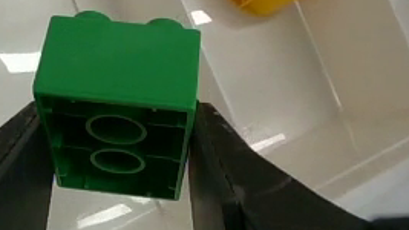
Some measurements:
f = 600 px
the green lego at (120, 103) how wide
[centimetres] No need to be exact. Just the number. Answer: 3
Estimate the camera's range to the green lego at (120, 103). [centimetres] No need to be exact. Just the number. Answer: 12
